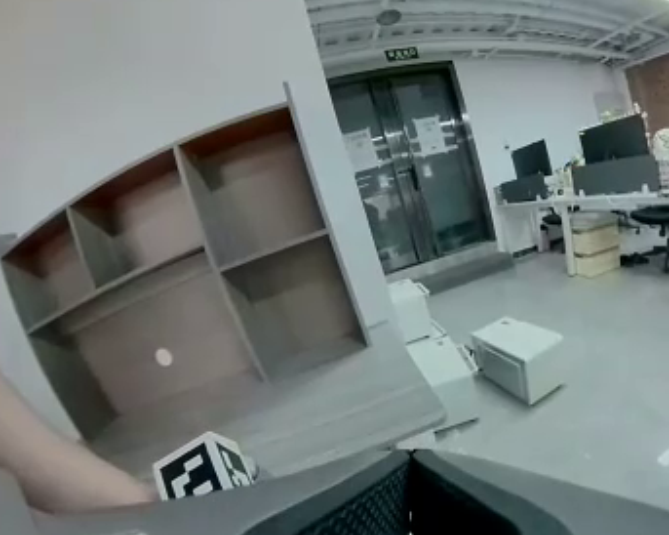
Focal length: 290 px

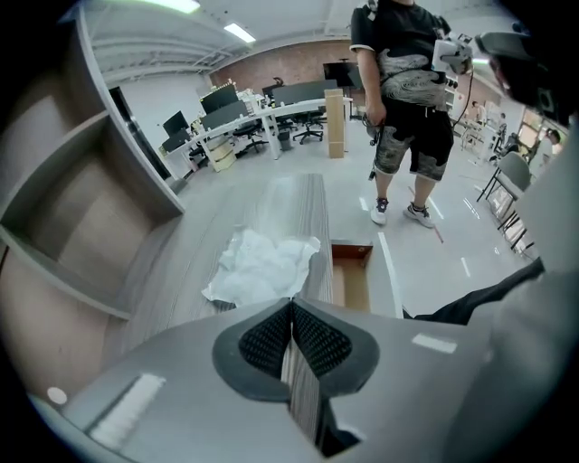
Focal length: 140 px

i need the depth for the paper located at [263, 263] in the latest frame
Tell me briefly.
14.4 centimeters.

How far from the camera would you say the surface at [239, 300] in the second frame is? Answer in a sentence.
It's about 13.1 centimeters away.

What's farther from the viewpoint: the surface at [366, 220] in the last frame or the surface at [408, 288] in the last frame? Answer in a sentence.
It would be the surface at [366, 220] in the last frame.

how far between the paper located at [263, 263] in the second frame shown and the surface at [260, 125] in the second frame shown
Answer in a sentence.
The distance is about 310.6 centimeters.

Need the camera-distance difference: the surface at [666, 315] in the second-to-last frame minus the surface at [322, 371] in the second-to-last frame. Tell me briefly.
Roughly 50.8 centimeters farther from the camera.

